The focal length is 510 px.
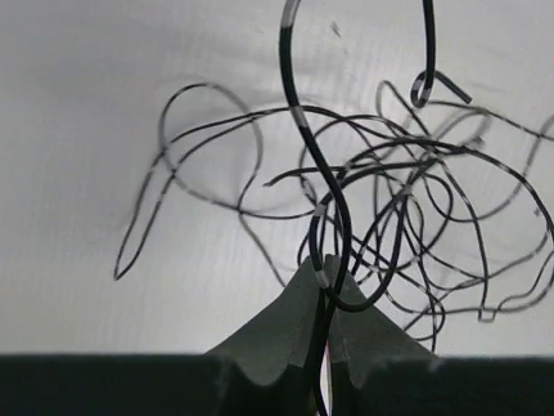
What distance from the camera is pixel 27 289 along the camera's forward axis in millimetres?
243

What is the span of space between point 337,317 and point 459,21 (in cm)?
18.6

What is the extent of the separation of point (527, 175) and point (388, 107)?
9.0 cm

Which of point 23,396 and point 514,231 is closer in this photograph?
point 23,396

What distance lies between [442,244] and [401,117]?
74 mm

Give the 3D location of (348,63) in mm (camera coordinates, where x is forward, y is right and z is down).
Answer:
(226, 31, -65)

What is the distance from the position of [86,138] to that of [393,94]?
13.8cm

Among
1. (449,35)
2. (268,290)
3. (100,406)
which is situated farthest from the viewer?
(268,290)

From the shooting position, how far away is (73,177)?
8.91 inches

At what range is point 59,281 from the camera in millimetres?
244

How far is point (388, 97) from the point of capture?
234 mm

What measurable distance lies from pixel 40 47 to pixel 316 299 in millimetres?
167

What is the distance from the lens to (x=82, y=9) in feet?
0.67

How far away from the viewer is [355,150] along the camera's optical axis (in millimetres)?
240

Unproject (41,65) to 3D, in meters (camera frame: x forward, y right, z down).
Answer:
(0.210, -0.095, -0.057)

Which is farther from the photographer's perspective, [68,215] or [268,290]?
[268,290]

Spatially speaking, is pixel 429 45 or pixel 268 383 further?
pixel 429 45

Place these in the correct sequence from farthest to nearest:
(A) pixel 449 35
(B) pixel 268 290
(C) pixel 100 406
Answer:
(B) pixel 268 290 > (A) pixel 449 35 > (C) pixel 100 406

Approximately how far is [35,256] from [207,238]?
0.08 meters

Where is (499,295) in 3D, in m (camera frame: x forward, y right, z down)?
(0.283, 0.128, 0.051)

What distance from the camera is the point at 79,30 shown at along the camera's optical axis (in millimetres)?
207

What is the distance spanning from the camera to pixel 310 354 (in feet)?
0.26

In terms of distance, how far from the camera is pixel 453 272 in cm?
27.2
